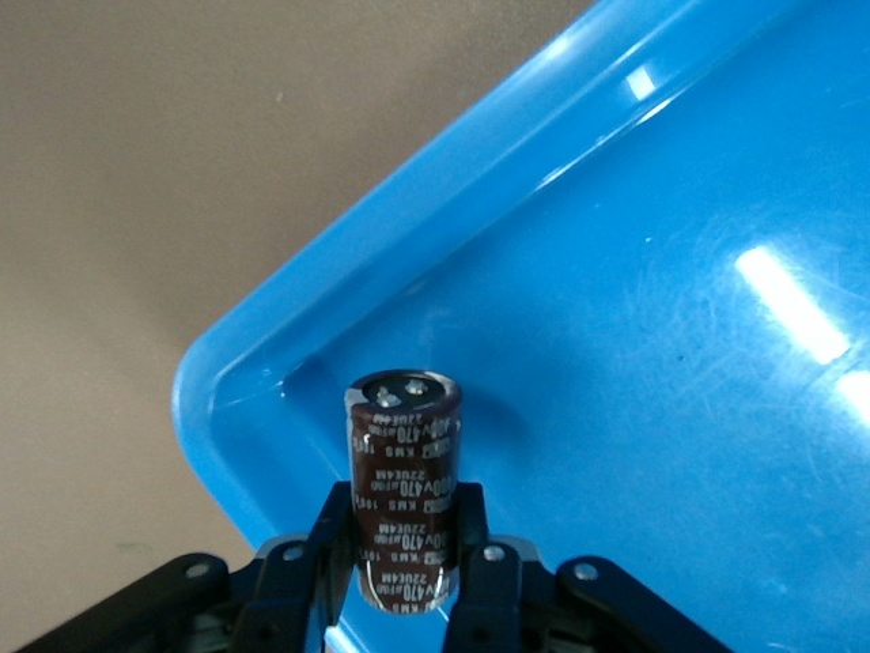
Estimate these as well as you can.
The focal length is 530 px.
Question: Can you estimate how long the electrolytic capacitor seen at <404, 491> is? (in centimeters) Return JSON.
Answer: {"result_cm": 6.5}

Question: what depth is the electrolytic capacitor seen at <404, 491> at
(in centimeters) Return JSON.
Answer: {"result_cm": 13.0}

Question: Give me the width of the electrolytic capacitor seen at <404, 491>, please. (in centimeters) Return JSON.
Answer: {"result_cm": 2.7}

